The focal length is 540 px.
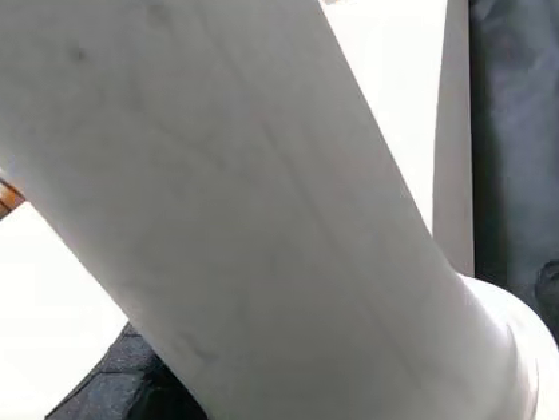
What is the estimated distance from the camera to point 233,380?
6.0 cm

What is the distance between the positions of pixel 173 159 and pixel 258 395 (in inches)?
1.07

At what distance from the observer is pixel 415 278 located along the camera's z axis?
0.194ft

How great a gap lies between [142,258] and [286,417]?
2.4 cm

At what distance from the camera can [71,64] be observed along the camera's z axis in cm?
5.4

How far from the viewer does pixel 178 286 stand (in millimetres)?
59

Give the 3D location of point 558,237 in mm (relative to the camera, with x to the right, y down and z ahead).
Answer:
(92, 9, 169)

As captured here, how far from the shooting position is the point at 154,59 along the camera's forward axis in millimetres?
54

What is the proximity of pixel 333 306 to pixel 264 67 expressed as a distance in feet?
0.08

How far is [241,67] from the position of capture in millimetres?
54

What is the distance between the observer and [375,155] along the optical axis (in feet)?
0.20

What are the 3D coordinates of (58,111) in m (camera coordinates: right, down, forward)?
(-0.021, -0.010, 0.055)

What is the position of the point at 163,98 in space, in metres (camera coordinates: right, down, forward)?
(-0.011, -0.011, 0.055)

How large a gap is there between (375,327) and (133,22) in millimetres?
39

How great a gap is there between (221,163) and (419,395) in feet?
0.11

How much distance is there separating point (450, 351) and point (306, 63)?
0.117ft

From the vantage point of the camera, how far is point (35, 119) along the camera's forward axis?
0.06 meters

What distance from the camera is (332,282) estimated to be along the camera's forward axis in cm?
5.5
